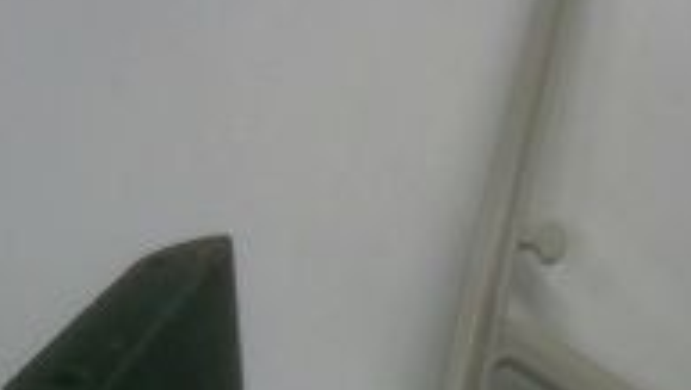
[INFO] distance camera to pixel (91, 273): 20.6 cm
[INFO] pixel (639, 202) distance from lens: 18.8 cm
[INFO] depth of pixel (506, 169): 19.9 cm
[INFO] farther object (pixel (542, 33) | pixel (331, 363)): Pixel (542, 33)
